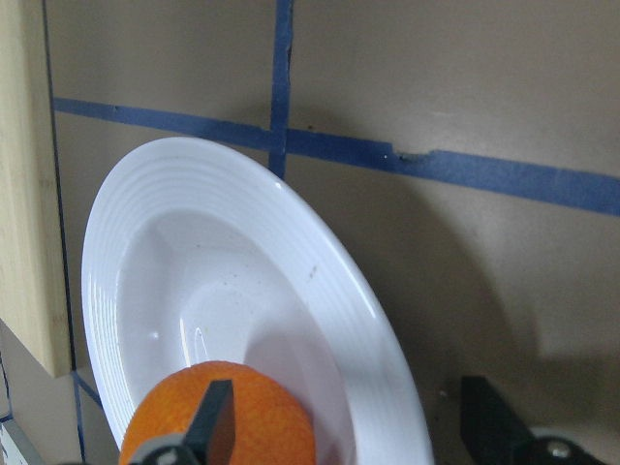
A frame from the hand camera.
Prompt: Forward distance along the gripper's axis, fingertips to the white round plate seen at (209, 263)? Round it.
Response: 0.05 m from the fingertips.

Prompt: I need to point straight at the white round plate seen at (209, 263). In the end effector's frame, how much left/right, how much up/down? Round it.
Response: It's 0.06 m left and 0.04 m up in the gripper's frame.

